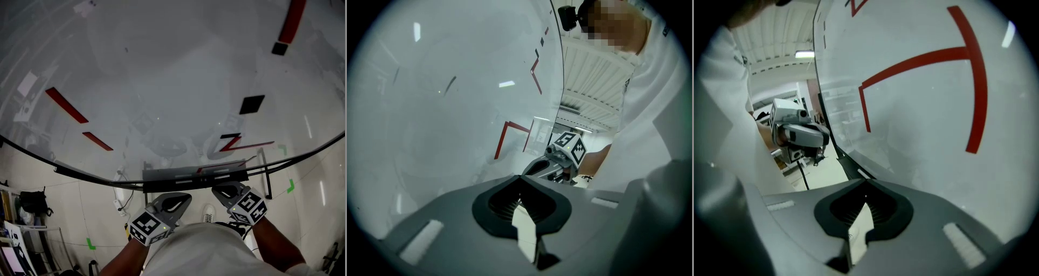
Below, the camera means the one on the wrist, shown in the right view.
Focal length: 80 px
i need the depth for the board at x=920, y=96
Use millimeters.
62 mm
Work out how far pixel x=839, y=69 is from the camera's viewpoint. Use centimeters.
14.9 cm
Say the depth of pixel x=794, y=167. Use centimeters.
162.2 cm
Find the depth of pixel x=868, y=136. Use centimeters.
15.7 cm
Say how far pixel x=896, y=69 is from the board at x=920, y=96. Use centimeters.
3.8 cm
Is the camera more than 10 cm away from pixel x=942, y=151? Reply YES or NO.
NO
